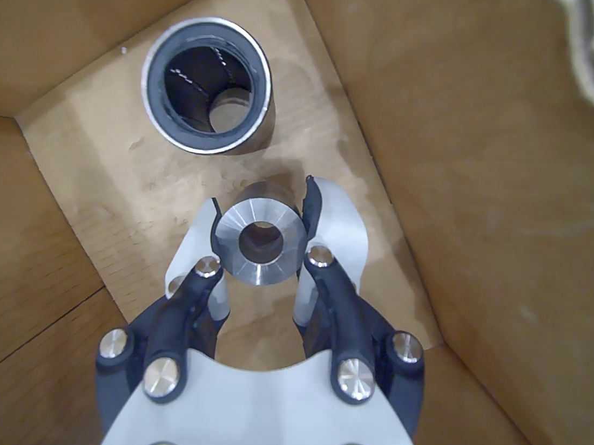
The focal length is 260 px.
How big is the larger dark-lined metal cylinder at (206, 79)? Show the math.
Actual span ≈ 5.0 cm
Endpoints: (203, 17), (210, 154)
Apparent span = √((210 − 203)² + (154 − 17)²) = 137 px
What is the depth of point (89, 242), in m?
0.19
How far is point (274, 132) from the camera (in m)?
0.17
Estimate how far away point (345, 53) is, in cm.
13.2
